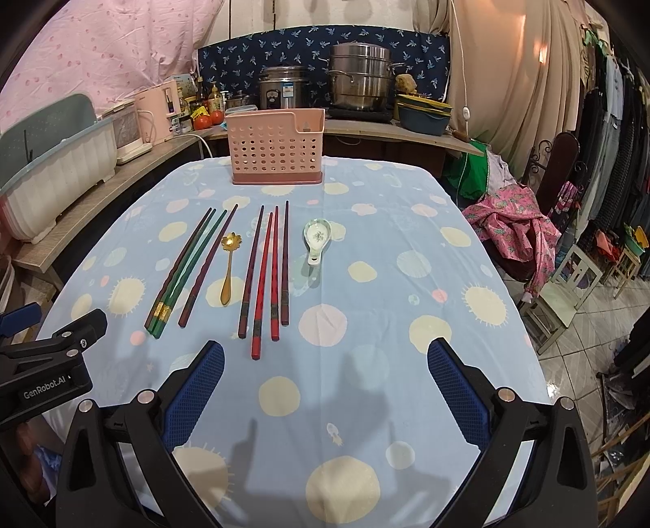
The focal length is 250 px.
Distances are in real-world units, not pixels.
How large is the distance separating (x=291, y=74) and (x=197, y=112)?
0.512 metres

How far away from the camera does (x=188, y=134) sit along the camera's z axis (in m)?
0.759

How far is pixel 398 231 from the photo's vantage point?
0.357 m

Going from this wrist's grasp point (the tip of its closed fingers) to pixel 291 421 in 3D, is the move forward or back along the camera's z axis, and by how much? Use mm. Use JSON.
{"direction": "forward", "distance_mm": 41}

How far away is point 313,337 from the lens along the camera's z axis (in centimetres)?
22.8

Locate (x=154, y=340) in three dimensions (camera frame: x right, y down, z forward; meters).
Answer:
(-0.179, 0.070, 0.209)

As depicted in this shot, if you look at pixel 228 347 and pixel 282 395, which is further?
pixel 228 347

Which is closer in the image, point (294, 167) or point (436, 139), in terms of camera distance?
point (294, 167)

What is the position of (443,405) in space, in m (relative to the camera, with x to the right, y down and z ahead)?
(0.100, 0.113, 0.177)

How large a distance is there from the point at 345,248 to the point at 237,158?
30.3cm

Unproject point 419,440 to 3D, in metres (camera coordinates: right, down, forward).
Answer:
(0.073, 0.132, 0.157)

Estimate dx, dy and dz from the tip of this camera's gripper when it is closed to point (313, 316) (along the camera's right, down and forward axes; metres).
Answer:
(-0.014, 0.006, 0.116)

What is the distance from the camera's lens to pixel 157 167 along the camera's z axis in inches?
22.78

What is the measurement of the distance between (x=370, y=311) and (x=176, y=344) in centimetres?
20.0

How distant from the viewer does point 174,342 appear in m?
0.213

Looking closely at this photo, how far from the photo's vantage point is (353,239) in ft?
1.109

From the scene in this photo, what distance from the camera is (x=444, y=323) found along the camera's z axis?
0.788 ft

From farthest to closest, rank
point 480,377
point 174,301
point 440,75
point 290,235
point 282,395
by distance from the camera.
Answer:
point 440,75 → point 290,235 → point 174,301 → point 282,395 → point 480,377

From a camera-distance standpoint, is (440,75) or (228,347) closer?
(228,347)

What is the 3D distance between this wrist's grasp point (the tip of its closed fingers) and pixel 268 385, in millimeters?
98

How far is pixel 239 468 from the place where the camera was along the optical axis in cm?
13.7

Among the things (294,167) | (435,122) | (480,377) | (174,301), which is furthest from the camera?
(435,122)

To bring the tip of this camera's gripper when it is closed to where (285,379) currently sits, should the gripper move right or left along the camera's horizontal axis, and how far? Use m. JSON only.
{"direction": "left", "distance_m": 0.035}

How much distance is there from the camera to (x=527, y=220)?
2.608ft

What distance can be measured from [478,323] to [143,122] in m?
1.114

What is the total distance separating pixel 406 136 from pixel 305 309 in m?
0.818

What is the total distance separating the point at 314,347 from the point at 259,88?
1.231 m
